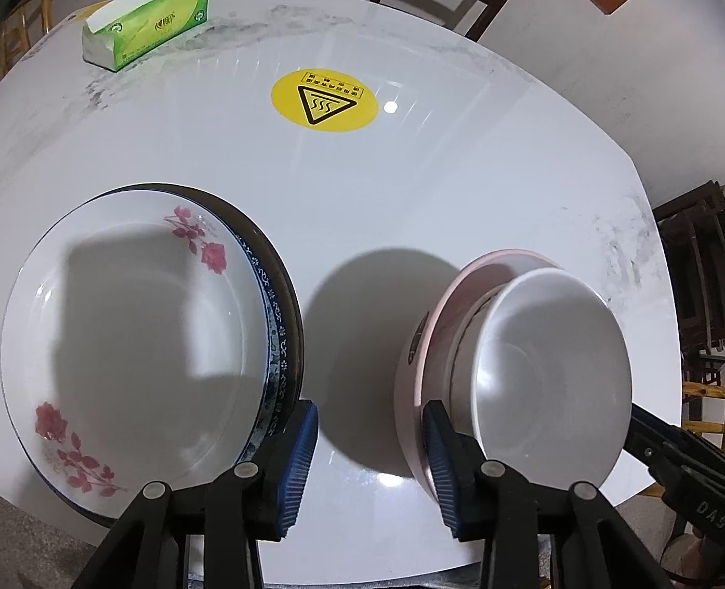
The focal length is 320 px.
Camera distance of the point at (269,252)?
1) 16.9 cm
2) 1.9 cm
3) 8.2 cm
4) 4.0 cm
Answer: 1)
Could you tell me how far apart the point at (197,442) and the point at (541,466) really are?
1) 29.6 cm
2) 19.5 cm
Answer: 2)
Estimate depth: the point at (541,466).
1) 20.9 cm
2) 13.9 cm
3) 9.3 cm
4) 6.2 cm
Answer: 2)
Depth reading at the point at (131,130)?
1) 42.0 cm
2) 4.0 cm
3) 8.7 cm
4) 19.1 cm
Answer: 4)
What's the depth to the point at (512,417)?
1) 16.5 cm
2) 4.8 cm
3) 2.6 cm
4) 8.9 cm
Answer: 1)
